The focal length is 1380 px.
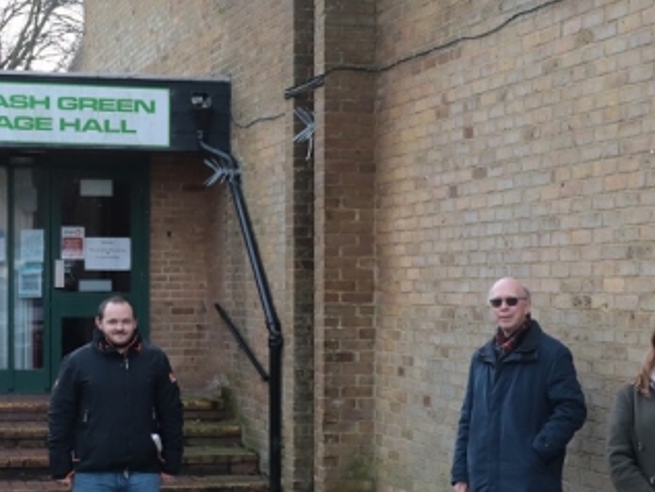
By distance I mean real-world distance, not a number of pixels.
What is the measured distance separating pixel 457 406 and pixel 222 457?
394 cm

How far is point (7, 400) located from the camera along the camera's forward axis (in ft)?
40.7

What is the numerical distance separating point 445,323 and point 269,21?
13.2ft

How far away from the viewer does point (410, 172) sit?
8.54 metres

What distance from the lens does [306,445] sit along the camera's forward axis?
946 cm

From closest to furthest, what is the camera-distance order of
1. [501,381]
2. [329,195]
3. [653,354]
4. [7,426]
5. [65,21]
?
[653,354] < [501,381] < [329,195] < [7,426] < [65,21]

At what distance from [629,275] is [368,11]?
3.47 metres

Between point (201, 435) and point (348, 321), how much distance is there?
326 cm

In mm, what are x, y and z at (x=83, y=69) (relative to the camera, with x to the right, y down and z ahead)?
(-3267, -2357, 18604)

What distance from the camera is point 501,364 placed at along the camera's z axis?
643 centimetres

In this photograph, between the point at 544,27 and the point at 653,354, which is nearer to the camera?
the point at 653,354

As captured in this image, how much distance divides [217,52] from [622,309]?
7.01 m

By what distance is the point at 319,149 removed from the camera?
29.6 feet

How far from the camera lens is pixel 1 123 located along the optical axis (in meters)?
11.9

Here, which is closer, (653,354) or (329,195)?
(653,354)

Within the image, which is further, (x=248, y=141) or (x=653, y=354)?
(x=248, y=141)

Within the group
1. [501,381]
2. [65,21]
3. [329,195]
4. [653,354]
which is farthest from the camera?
[65,21]

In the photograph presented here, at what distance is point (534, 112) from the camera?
7083 millimetres

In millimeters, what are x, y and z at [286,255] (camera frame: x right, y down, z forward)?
(-300, 69, 10005)

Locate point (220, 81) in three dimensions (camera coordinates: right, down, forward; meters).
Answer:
(-0.95, -1.44, 12.31)

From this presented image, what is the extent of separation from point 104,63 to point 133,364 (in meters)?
10.5

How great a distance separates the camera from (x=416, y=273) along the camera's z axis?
8454 mm

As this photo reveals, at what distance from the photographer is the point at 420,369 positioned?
8.37m
